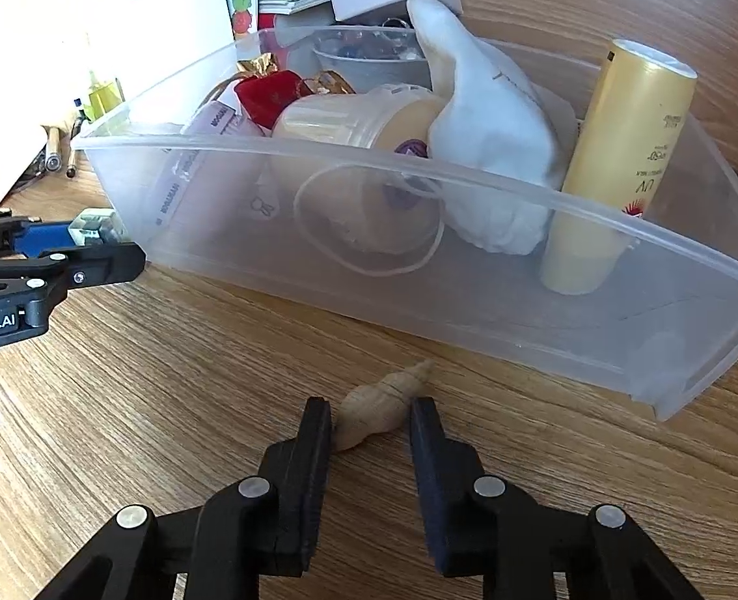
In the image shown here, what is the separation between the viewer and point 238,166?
110 mm

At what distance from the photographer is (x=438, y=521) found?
6.9cm

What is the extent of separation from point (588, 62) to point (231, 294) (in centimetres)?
29.7

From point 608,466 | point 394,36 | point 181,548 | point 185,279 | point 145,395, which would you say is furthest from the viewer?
point 394,36

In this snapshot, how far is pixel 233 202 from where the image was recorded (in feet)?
0.410

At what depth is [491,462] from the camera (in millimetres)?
119

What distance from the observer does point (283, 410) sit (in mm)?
133

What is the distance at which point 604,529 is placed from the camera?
0.189 ft

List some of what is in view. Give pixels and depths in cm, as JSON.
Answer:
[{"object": "wood desk", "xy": [176, 400], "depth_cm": 13.4}, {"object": "ribbed beige shell", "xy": [382, 404], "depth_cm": 12.4}]

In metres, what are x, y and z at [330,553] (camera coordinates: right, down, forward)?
(-0.011, 0.074, 0.101)

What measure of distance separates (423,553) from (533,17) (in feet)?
1.098

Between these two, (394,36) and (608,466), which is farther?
(394,36)

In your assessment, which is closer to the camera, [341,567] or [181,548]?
[181,548]

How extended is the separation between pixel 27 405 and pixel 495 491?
0.188m

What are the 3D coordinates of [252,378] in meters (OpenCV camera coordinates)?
(-0.042, 0.028, 0.141)

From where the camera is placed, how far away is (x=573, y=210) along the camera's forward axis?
8.2cm

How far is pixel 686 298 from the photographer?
0.277 ft

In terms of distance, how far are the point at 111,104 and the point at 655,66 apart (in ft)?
1.265
